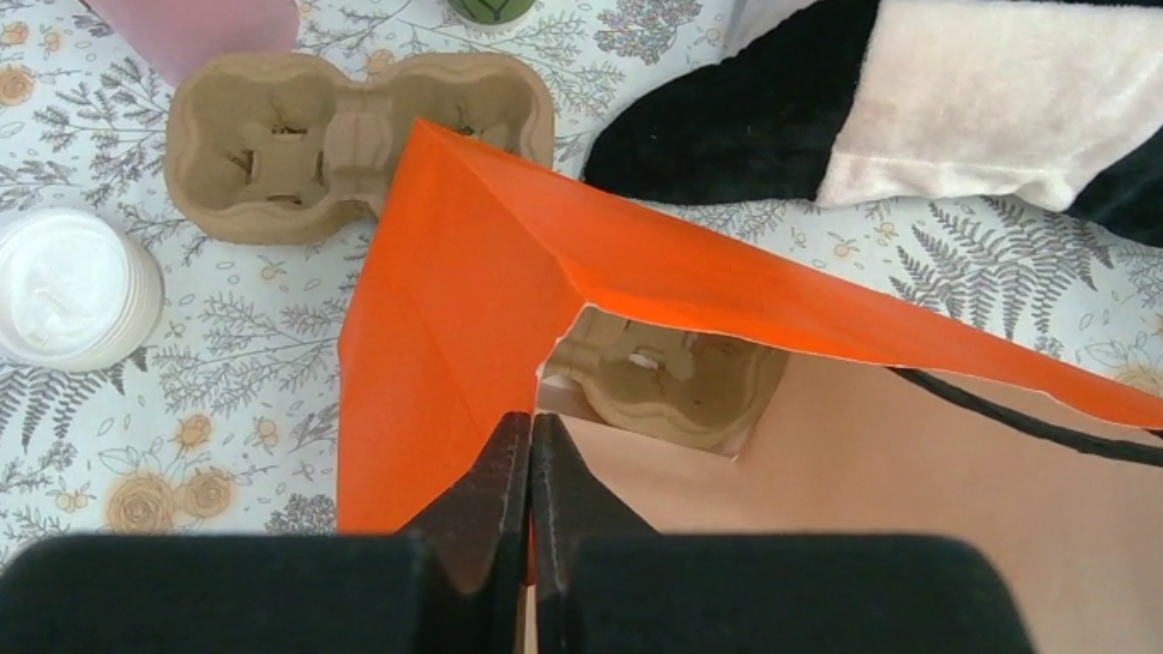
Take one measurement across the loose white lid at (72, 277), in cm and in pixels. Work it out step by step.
Actual span ≈ 9.3 cm
Endpoints: (59, 371), (82, 212)
Span in the image = √((82 − 59)² + (371 − 212)²) = 161 px
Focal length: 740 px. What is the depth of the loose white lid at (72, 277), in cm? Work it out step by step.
Depth = focal length × actual span ÷ span in the image = 740 × 9.3 ÷ 161 = 42.7 cm
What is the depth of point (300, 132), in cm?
44.9
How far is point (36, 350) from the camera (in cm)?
41.7
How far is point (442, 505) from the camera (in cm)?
9.4
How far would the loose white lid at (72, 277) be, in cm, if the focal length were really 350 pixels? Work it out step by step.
Depth = focal length × actual span ÷ span in the image = 350 × 9.3 ÷ 161 = 20.2 cm
